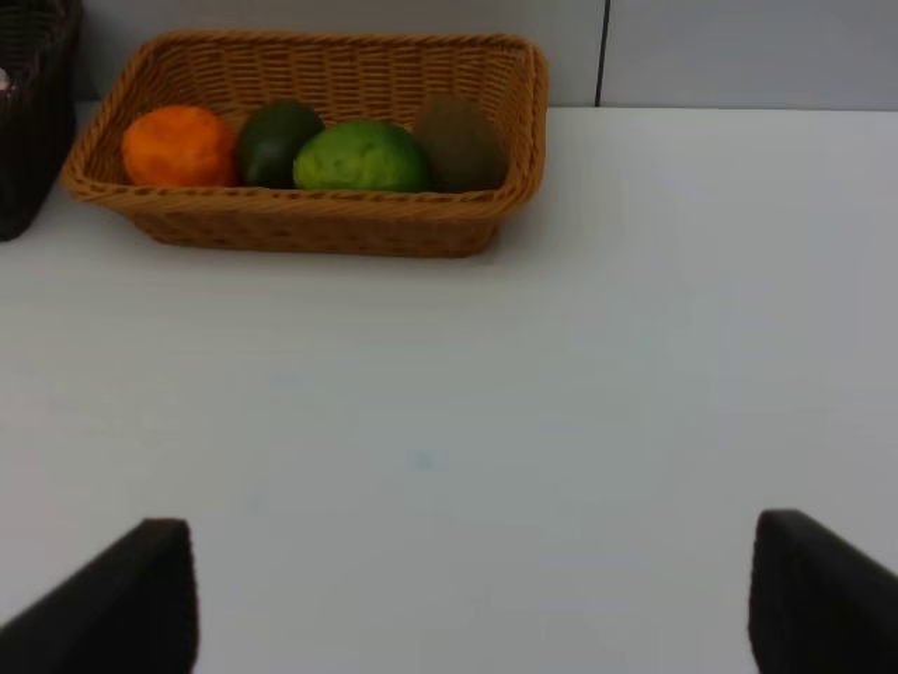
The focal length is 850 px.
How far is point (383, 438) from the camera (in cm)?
46.3
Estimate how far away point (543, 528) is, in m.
0.424
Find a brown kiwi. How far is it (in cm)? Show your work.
Pixel: (460, 145)
Endpoints: (427, 156), (496, 131)
Size in pixels = √((496 - 427)² + (156 - 131)²) = 73 px
Physical size ≈ 4.9 cm
Depth = focal length · physical size / size in pixels = 850 · 4.9 / 73 = 57.1 cm
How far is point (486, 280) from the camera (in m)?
0.545
